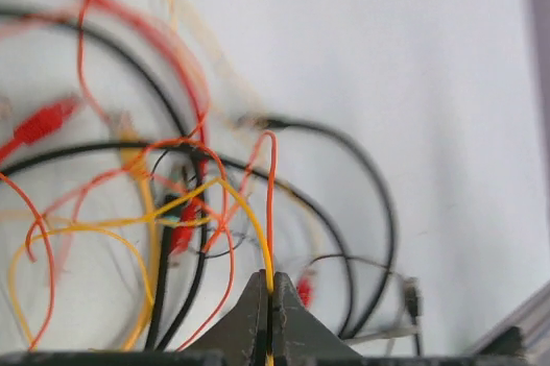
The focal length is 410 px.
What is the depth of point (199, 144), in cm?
27.4
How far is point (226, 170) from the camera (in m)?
0.295
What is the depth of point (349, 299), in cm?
37.0
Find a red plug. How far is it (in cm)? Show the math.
Position in the image: (52, 116)
Edges: (16, 141), (80, 98)
Apparent size = sqrt((80 - 16)^2 + (141 - 98)^2) = 77 px
Actual size ≈ 4.5 cm
Depth = focal length * actual size / apparent size = 410 * 4.5 / 77 = 24.0 cm
